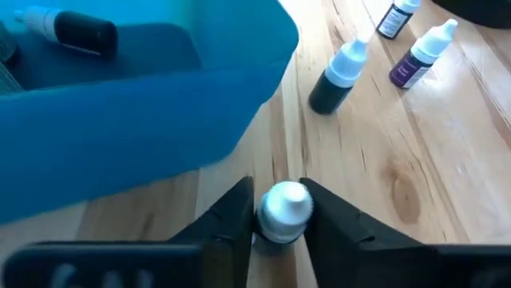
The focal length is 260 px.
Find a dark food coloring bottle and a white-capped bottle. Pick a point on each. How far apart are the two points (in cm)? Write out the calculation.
Dark food coloring bottle: pixel (339, 76), depth ≈ 13.4 cm
White-capped bottle: pixel (284, 210), depth ≈ 7.7 cm
Difference across the image ≈ 6.5 cm
Depth difference = 13.4 - 7.7 = 5.7 cm
Total distance = sqrt(difference across the image^2 + depth difference^2) = sqrt(6.5^2 + 5.7^2) = 8.6 cm
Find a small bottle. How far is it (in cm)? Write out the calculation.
Position in the image: (419, 58)
Edges: (414, 43), (435, 61)
Apparent size = sqrt((435 - 414)^2 + (61 - 43)^2) = 28 px
Real size ≈ 1.8 cm
Distance from the camera = focal length * real size / apparent size = 260 * 1.8 / 28 = 16.7 cm
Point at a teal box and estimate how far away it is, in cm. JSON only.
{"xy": [114, 124], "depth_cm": 7.0}
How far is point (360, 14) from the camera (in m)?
0.23
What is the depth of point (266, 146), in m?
0.14
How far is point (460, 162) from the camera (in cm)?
16.1
